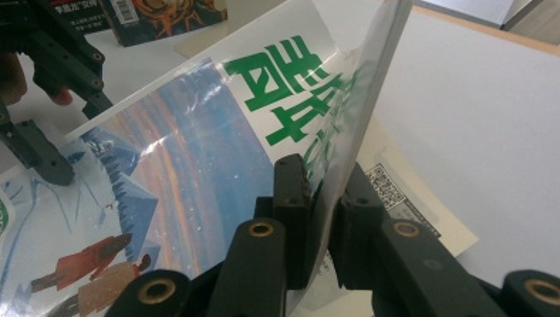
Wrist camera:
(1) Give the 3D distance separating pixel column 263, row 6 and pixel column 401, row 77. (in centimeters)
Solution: 15.4 centimeters
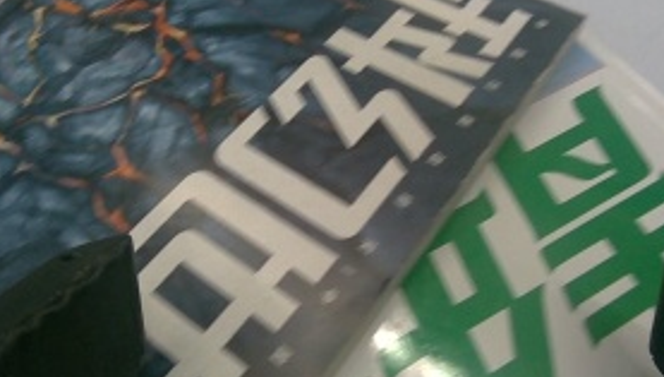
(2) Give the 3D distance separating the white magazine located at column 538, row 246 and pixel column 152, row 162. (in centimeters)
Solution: 8.9 centimeters
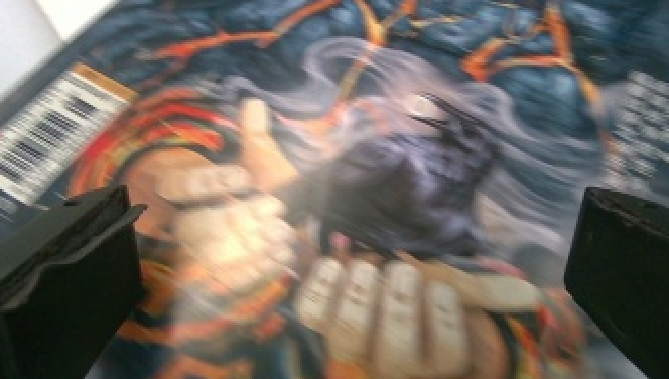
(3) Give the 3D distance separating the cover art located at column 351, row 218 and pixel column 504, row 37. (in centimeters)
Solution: 8.1 centimeters
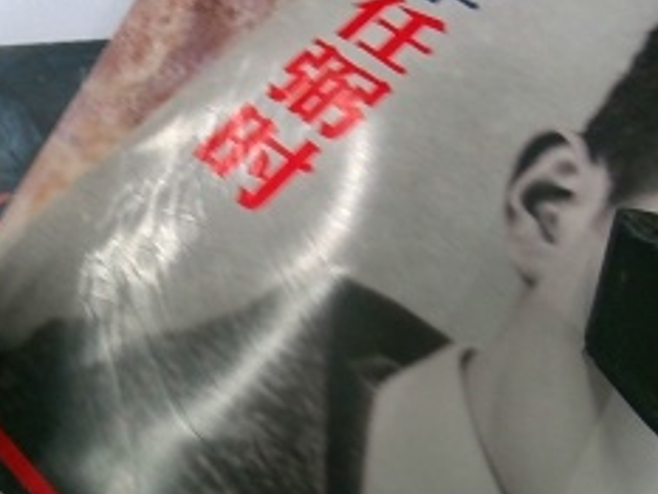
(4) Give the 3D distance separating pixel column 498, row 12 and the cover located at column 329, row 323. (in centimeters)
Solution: 7.9 centimeters
